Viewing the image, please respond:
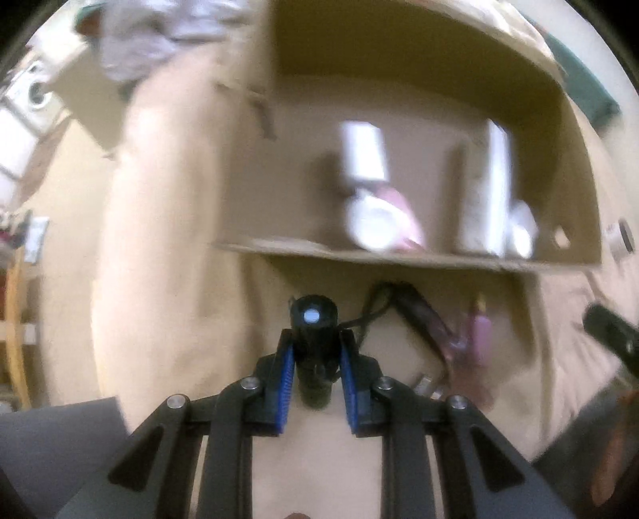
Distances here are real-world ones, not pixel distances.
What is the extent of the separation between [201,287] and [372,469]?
0.636ft

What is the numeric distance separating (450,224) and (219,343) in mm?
208

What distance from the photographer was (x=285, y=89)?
7.03 inches

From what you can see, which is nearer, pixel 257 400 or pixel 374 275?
pixel 257 400

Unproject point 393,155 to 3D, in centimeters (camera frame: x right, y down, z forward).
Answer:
(6.5, -9.9, 18.6)

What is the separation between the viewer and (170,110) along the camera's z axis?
0.212 m

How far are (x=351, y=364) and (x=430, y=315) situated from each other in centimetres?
10.2

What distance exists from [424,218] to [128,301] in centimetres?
26.0

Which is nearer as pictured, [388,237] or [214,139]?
[388,237]

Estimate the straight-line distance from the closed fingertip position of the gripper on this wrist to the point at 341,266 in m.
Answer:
0.063

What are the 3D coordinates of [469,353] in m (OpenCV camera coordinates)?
(0.123, 0.066, 0.163)

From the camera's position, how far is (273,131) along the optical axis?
0.594ft

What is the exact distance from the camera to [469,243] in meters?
0.164

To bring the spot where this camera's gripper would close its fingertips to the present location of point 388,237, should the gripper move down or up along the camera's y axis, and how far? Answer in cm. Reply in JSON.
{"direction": "up", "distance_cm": 5.2}

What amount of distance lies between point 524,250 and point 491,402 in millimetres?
135

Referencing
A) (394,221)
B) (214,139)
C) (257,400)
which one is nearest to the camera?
(257,400)

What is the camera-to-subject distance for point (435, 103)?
18.5cm

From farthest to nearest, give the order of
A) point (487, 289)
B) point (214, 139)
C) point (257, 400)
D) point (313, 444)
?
point (214, 139)
point (487, 289)
point (313, 444)
point (257, 400)

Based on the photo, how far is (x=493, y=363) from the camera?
16.3 cm

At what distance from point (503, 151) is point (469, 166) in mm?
38

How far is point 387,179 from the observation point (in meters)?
0.186

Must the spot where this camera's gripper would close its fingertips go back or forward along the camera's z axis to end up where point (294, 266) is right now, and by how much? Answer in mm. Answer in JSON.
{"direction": "forward", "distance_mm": 45}

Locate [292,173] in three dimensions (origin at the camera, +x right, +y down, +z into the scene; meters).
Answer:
(-0.019, -0.077, 0.183)

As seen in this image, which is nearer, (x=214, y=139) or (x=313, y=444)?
(x=313, y=444)

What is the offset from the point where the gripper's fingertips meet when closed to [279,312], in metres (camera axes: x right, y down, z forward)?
(-0.026, -0.006, 0.037)

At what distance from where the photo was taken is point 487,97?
163 mm

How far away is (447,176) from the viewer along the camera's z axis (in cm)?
18.8
